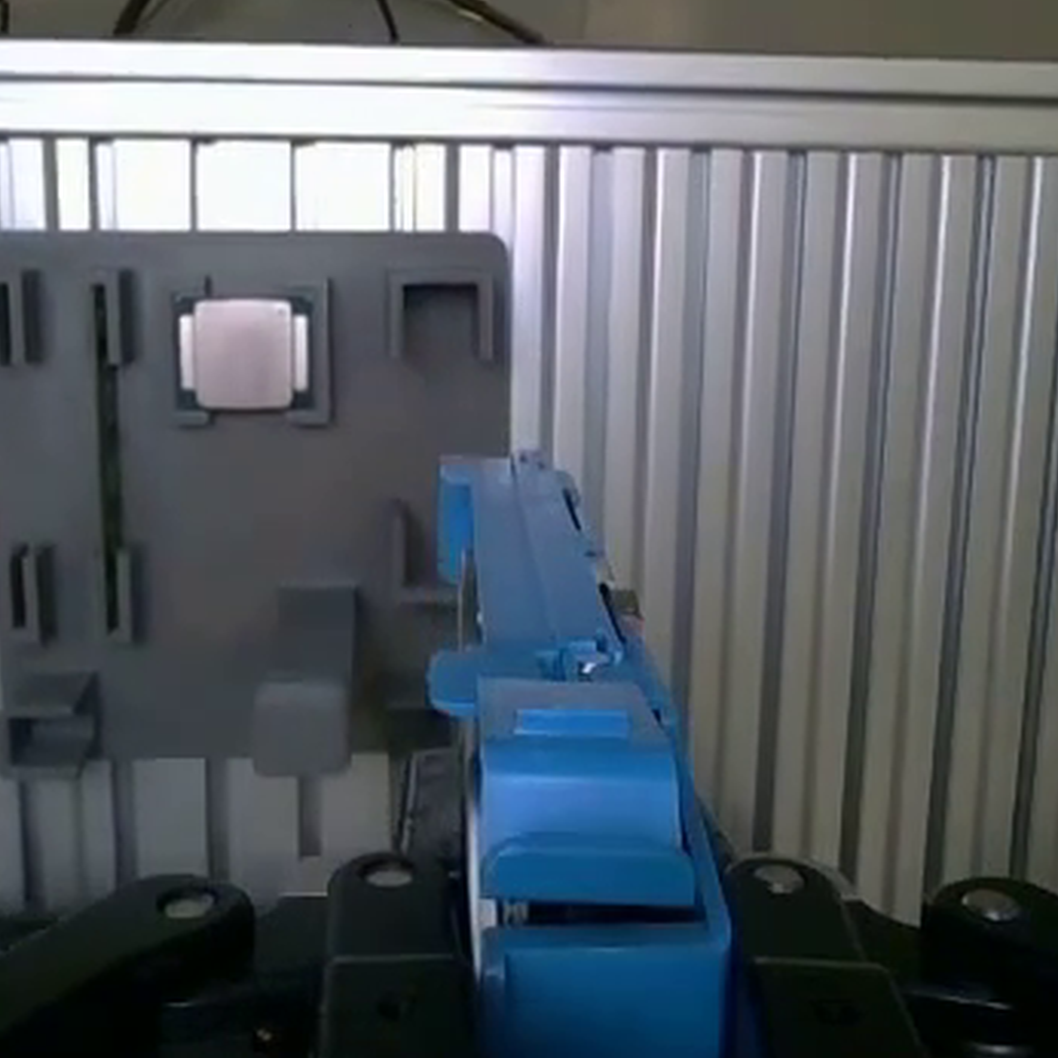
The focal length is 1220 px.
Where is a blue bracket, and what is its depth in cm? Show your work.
Location: (603, 906)
Edge pixels: (474, 801), (686, 767)
Apparent span = √((686 - 474)² + (801 - 767)²) = 215 px
Actual span ≈ 2.0 cm
Depth = focal length × actual span / apparent span = 1220 × 2.0 / 215 = 11.3 cm
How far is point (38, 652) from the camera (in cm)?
48.8
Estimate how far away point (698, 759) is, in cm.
52.2
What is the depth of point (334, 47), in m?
0.476
